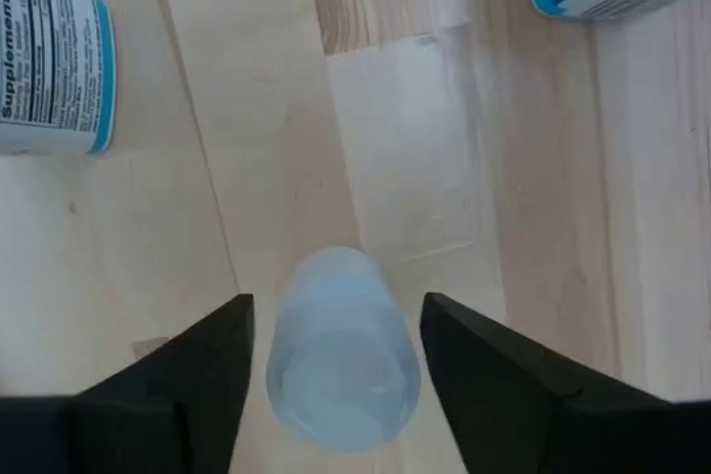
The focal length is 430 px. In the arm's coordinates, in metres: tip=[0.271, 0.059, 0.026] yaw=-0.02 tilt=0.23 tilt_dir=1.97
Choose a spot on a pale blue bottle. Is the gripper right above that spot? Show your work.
Pale blue bottle: at (342, 345)
Spot straight below the gripper: (341, 312)
Gap right in the image ≈ 0.000 m
Gap up in the image ≈ 0.000 m
Image right, in the arm's axes = (cos(yaw), sin(yaw)) = (cos(-0.02), sin(-0.02)) = (1.000, -0.020)
Image up, in the arm's axes = (-sin(yaw), cos(yaw)) = (0.020, 1.000)
Move = gap right × image right + gap up × image up = 0.000 × (1.000, -0.020) + 0.000 × (0.020, 1.000) = (0.000, 0.000) m
New position = tip + move = (0.271, 0.059) + (0.000, 0.000) = (0.271, 0.059) m
Length of the move = √(0.000² + 0.000²) = 0.000 m
Lined up (within 0.02 m)? 0.000 < 0.02, so yes
